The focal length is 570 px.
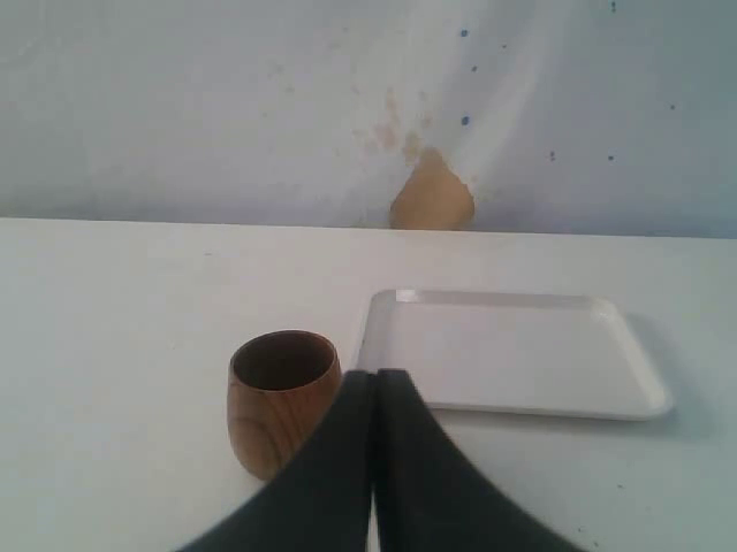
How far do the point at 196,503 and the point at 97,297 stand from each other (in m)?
0.305

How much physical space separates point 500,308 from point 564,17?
13.72 inches

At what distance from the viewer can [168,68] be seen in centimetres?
71.4

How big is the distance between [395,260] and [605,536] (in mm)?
381

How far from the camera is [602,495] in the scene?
13.74 inches

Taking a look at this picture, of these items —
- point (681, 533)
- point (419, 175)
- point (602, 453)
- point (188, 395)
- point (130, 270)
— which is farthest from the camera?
point (419, 175)

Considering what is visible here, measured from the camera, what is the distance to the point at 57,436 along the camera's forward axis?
39.7cm

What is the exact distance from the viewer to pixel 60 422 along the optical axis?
0.410 metres

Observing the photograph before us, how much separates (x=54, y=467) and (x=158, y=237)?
383 millimetres

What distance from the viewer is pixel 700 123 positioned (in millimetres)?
683

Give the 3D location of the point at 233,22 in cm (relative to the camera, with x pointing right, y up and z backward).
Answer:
(-16.0, 27.4, -68.4)

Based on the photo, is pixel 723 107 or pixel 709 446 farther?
pixel 723 107

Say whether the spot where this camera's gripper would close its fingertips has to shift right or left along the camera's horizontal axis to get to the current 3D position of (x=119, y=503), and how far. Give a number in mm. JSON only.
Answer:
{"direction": "left", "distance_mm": 151}

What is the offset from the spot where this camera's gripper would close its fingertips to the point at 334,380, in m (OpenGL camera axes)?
(-0.021, -0.046, -0.219)

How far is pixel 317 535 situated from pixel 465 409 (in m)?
0.374

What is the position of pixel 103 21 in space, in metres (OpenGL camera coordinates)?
(-0.321, 0.279, -0.698)

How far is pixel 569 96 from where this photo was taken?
685 millimetres

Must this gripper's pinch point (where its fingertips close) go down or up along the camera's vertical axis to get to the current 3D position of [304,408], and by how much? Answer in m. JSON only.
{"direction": "down", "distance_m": 0.058}

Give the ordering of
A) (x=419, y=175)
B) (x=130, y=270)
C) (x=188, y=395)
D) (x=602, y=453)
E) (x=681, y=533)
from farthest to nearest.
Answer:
(x=419, y=175)
(x=130, y=270)
(x=188, y=395)
(x=602, y=453)
(x=681, y=533)

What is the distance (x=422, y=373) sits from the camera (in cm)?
45.8

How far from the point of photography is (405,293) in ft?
1.865

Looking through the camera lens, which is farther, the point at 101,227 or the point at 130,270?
the point at 101,227

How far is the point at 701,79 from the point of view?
66.1cm

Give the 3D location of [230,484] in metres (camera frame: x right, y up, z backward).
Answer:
(-0.085, -0.147, -0.358)

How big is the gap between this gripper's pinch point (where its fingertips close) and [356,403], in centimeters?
2.2

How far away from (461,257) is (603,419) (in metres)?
0.285
